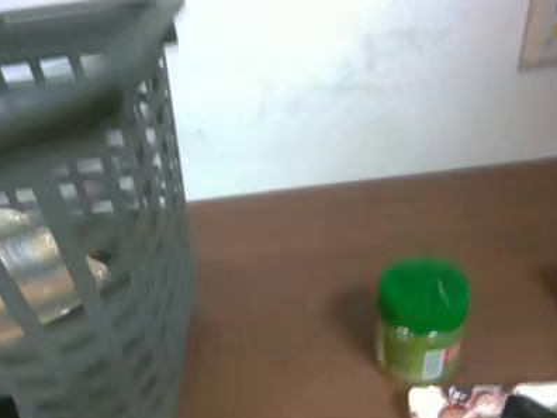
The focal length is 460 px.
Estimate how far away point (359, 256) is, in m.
0.507
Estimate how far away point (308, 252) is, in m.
0.526
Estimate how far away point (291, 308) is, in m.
0.454
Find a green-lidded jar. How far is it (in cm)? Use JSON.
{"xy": [424, 286], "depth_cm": 33.3}
